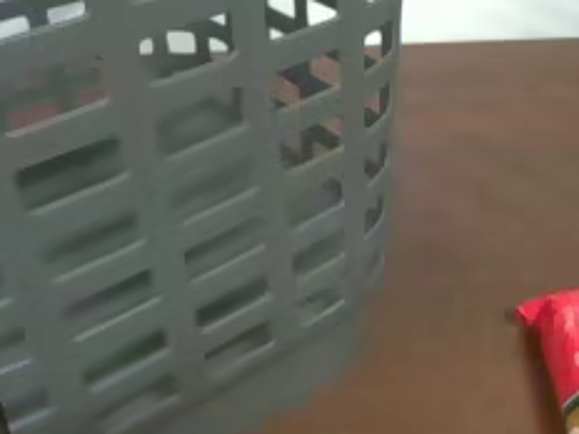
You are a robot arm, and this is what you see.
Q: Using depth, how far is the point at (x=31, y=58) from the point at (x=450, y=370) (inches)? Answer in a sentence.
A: The point at (x=450, y=370) lies at a distance from the point at (x=31, y=58) of about 8.4 in.
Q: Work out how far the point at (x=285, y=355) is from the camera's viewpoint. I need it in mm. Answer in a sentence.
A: The point at (x=285, y=355) has a depth from the camera of 309 mm.
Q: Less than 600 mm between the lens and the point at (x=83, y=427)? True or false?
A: true
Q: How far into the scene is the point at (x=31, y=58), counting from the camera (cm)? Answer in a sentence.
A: In camera coordinates, the point at (x=31, y=58) has a depth of 18.1 cm.
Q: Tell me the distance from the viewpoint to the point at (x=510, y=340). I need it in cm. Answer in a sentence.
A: Looking through the camera, the point at (x=510, y=340) is about 33.6 cm away.
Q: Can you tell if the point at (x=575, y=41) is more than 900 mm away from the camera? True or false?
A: false
